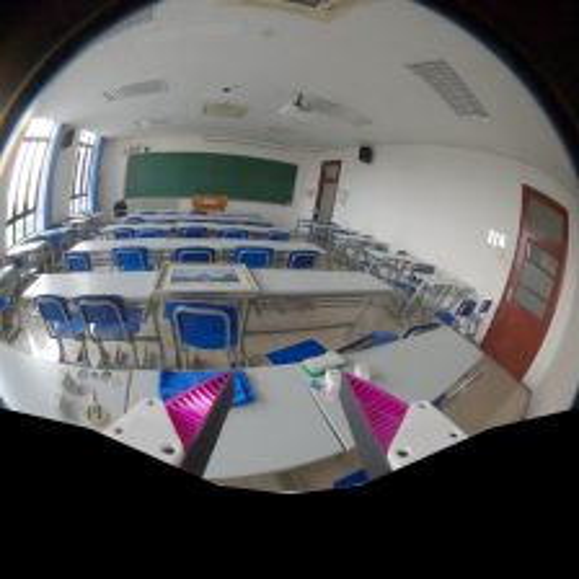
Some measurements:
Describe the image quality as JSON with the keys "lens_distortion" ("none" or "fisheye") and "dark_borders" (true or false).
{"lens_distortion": "fisheye", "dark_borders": true}
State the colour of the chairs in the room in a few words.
Blue with grey frames
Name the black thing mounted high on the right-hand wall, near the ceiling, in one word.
Speaker
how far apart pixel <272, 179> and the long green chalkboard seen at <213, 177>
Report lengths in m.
1.98 m
